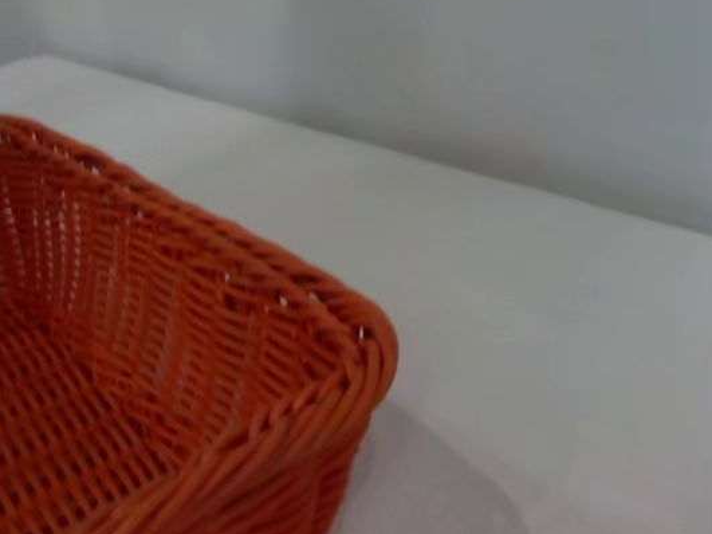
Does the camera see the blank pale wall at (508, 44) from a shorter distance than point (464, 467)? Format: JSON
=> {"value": false}
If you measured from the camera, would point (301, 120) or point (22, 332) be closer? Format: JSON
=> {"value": "point (22, 332)"}
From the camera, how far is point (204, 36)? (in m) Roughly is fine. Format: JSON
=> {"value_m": 0.59}
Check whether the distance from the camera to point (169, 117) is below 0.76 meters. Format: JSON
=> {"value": true}
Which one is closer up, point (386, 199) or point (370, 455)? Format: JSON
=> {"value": "point (370, 455)"}
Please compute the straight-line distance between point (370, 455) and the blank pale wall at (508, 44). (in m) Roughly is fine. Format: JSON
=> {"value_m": 0.24}
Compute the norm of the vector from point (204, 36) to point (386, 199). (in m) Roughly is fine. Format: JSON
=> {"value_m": 0.23}
